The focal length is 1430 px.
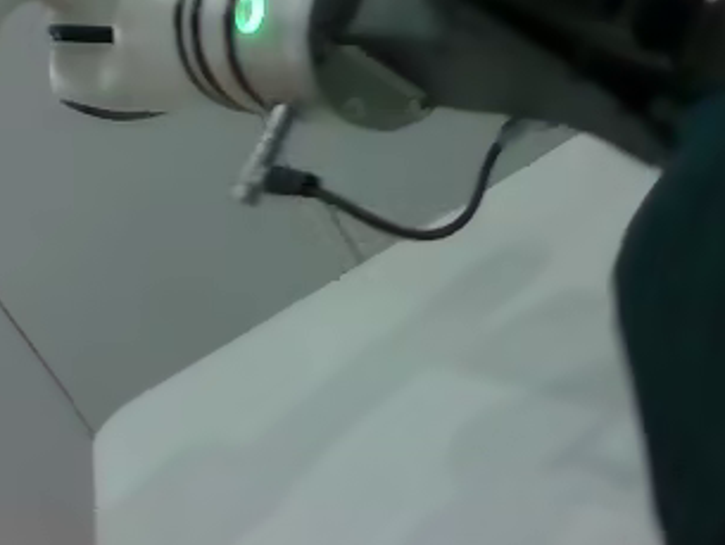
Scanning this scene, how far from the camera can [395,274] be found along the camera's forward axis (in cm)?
77.5

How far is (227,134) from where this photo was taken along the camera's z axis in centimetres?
139.3

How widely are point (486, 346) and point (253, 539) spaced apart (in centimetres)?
13.8

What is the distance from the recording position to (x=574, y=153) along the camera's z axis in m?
0.805

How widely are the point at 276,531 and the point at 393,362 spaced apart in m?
0.119

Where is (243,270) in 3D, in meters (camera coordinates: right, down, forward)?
(-0.121, -0.002, 1.454)

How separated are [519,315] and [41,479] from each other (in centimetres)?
99.9

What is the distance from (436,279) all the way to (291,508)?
0.181 m

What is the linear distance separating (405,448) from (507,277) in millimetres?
133

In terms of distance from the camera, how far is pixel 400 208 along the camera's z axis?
1421mm

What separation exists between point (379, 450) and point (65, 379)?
0.941m

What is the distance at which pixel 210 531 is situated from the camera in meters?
0.624

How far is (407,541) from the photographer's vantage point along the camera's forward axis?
1.779ft

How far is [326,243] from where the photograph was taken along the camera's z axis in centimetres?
144.4

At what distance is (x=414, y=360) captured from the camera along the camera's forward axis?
0.673m

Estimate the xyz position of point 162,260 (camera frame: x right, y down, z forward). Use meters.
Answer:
(-0.201, -0.012, 1.445)

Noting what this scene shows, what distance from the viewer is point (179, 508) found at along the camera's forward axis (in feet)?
2.152

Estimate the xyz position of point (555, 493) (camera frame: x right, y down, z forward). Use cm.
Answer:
(7.0, 8.1, 52.4)
